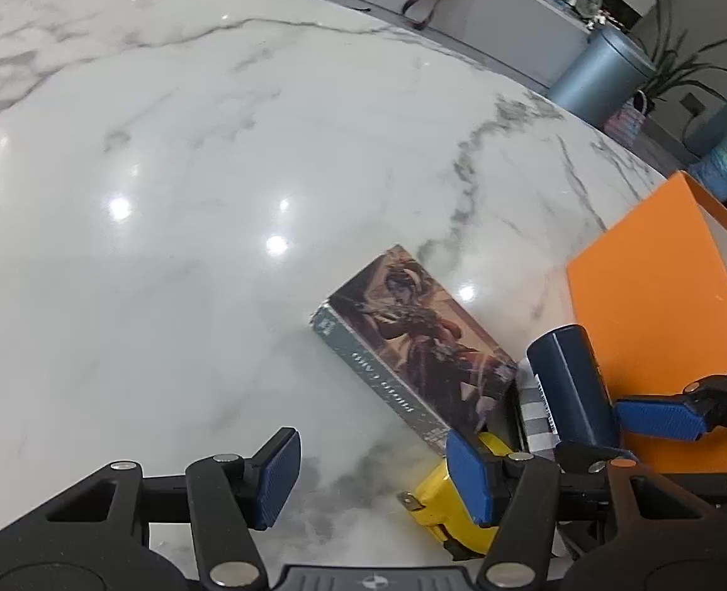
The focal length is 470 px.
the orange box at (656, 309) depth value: 234mm
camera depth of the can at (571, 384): 194mm
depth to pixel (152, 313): 186mm
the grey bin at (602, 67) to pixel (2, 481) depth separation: 1220mm
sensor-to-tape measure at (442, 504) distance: 173mm
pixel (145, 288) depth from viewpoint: 190mm
